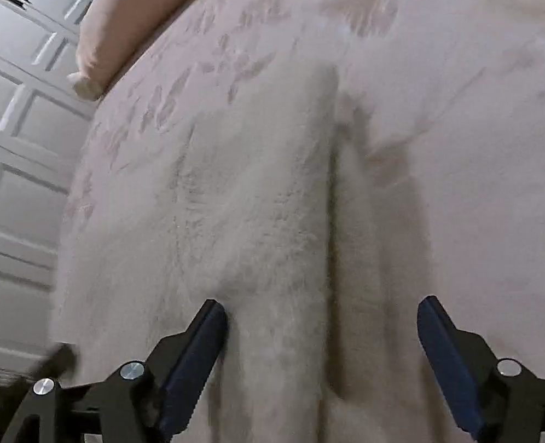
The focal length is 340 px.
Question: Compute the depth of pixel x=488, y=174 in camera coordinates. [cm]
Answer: In this image, the depth of pixel x=488, y=174 is roughly 12.7 centimeters.

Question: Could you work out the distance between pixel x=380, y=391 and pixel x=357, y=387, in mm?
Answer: From pixel x=380, y=391 to pixel x=357, y=387 it is 11 millimeters.

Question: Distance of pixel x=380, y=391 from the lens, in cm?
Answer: Relative to the camera, pixel x=380, y=391 sits at a depth of 13.2 centimeters.

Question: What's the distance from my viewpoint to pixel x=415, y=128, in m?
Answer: From the lens, pixel x=415, y=128 is about 0.162 meters away.

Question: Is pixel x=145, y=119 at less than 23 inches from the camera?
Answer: yes

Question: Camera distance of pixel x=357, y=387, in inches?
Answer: From where the picture was taken, pixel x=357, y=387 is about 5.4 inches away.

